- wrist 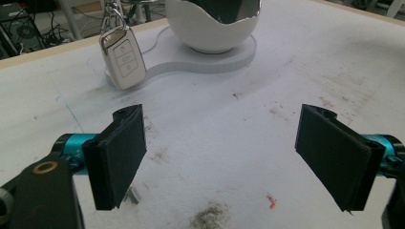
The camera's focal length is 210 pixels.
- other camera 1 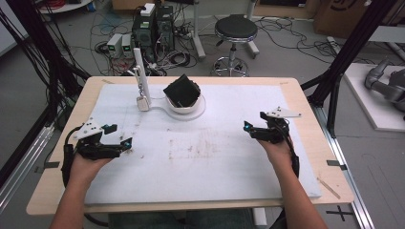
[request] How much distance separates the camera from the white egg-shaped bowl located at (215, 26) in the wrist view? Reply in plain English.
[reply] It's about 0.25 m away.
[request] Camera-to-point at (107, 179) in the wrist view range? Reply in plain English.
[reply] The depth is 0.07 m.
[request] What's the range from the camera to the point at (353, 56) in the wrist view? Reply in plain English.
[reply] 0.36 m or so.
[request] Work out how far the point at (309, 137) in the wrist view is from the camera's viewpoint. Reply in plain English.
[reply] It's roughly 0.10 m from the lens.
